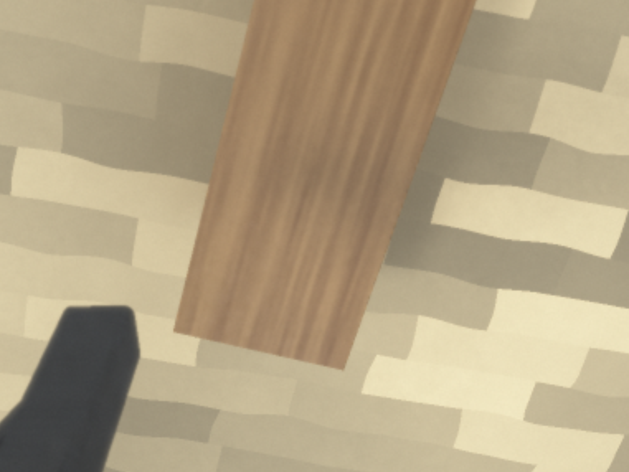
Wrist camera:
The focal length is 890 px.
What's the z-distance of the block at (322, 129) from the camera?
Options: 131 millimetres | 373 millimetres | 185 millimetres | 263 millimetres
185 millimetres
is the spot at pixel (220, 403) further away than 200 millimetres from cam
Options: Yes | No
Yes
Between the spot at pixel (238, 118) and the spot at pixel (152, 459), which is at greater depth?
Options: the spot at pixel (238, 118) | the spot at pixel (152, 459)
the spot at pixel (152, 459)
Which one is less deep in the scene, the spot at pixel (411, 236) or the spot at pixel (378, 210)?
Options: the spot at pixel (411, 236) | the spot at pixel (378, 210)
the spot at pixel (378, 210)
Guess how far the spot at pixel (586, 5) is from the lens.
Options: 411 millimetres | 120 millimetres | 222 millimetres | 64 millimetres
222 millimetres
Does the spot at pixel (337, 250) lie beyond 90 millimetres of the camera?
Options: No | Yes
Yes
